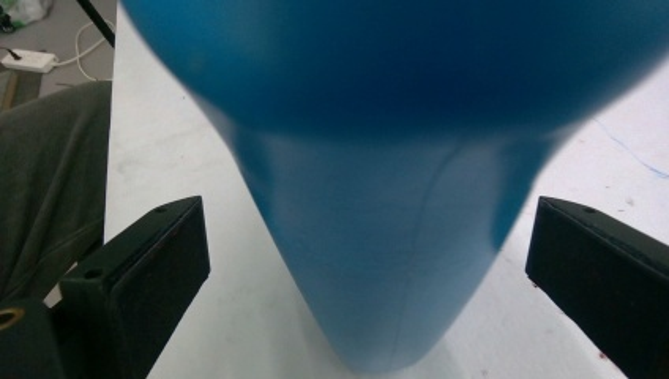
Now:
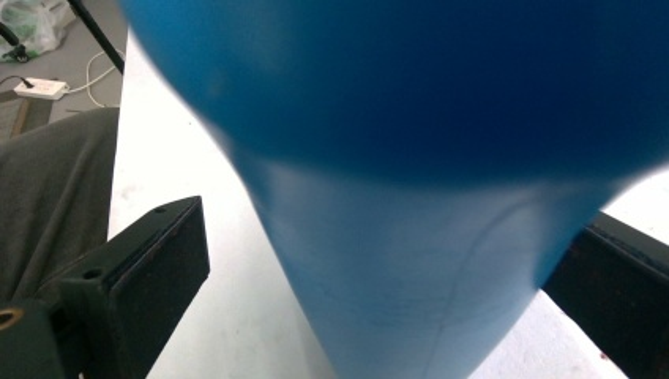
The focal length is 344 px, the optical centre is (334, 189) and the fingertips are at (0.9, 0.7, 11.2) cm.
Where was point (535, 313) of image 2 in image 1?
[514, 282]
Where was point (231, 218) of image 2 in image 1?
[223, 188]
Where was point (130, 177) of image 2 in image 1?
[125, 151]
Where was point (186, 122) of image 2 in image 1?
[180, 97]
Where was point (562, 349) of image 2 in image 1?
[538, 315]
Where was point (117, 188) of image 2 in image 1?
[113, 163]
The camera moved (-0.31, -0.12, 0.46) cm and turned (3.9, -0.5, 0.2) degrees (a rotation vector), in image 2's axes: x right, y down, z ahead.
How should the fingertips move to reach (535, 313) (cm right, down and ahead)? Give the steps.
In image 1: (514, 282)
Lens distortion: small
With the camera's turn undone = (514, 282) rotated by (-3.9, 0.5, -0.2) degrees = (522, 307)
Shift in x = 522 - 535 = -13 px
Pixels from centre = 522 - 334 = 188 px
Depth = (focal length × move right - pixels from centre × move ahead) / shift = (344 × (-0.31) - 188 × 0.46) / (-13) = (-106.64 - 86.48) / (-13) = -193.12 / (-13) = 14.9 cm
Right of the camera = (x - centre x) × depth / focal length = (535 - 334) × 14.9 / 344 = 8.7 cm
Down from the camera = (y - centre y) × depth / focal length = (313 - 189) × 14.9 / 344 = 5.4 cm
Offset = (right, down, depth) - fingertips = (8.7, 5.4, 14.9) - (0.9, 0.7, 11.2) = (7.8, 4.7, 3.7) cm
Between the fingers? no
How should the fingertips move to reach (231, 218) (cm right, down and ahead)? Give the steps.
In image 1: (223, 188)
Lens distortion: small
With the camera's turn undone = (223, 188) rotated by (-3.9, 0.5, -0.2) degrees = (226, 212)
Shift in y = 212 - 218 = -6 px, too small to triangulate
Estimated depth ≈ 20.0 cm
Right of the camera = (x - centre x) × depth / focal length = (231 - 334) × 20.0 / 344 = -6.0 cm
Down from the camera = (y - centre y) × depth / focal length = (218 - 189) × 20.0 / 344 = 1.7 cm
Offset = (right, down, depth) - fingertips = (-6.0, 1.7, 20.0) - (0.9, 0.7, 11.2) = (-6.9, 1.0, 8.8) cm
Between the fingers? no
